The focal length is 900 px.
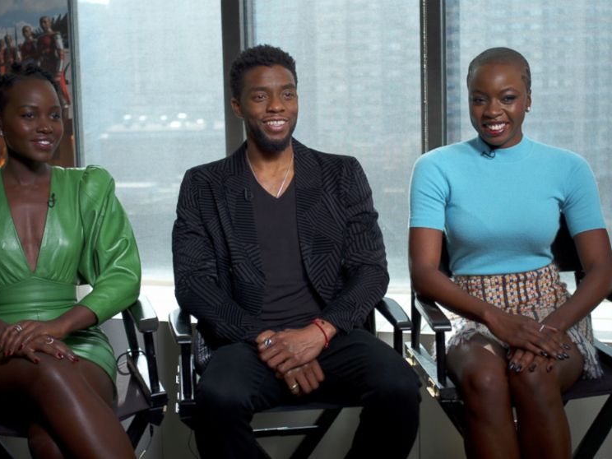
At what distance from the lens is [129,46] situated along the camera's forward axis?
414cm

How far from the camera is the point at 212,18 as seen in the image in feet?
13.2

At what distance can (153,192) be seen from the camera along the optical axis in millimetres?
4218

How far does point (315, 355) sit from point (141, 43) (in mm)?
2116

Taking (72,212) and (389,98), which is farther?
(389,98)

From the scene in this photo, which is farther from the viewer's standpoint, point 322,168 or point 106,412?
point 322,168

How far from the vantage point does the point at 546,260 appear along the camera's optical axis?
9.30ft

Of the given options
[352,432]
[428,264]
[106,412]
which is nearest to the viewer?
[106,412]

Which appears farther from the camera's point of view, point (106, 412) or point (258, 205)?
point (258, 205)

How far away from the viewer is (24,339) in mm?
2449

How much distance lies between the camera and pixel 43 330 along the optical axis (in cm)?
252

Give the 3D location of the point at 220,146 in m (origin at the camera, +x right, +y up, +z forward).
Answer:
(-0.39, 0.38, 4.11)

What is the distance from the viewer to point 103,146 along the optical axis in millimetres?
4236

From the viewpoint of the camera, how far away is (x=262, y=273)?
109 inches

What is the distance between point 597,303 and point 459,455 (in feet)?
2.96

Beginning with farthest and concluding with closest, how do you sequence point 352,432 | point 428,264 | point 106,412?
point 352,432, point 428,264, point 106,412

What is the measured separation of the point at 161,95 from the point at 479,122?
1.85 meters

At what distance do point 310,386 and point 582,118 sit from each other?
1.82m

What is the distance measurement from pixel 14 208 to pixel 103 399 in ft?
2.30

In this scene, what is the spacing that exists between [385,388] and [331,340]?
29cm

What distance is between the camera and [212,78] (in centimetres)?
407

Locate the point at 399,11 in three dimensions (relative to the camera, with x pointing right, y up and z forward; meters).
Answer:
(0.39, 0.91, 3.79)

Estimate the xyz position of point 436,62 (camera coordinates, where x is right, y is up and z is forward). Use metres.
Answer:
(0.53, 0.68, 3.72)
